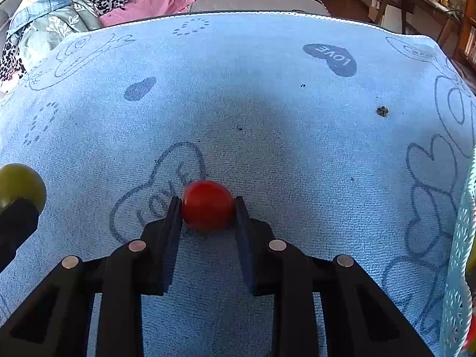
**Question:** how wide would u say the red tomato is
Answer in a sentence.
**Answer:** A gripper closing on the red tomato needs an opening of about 2.7 cm.

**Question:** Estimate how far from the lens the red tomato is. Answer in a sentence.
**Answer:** The camera sees the red tomato at a depth of 10.9 cm.

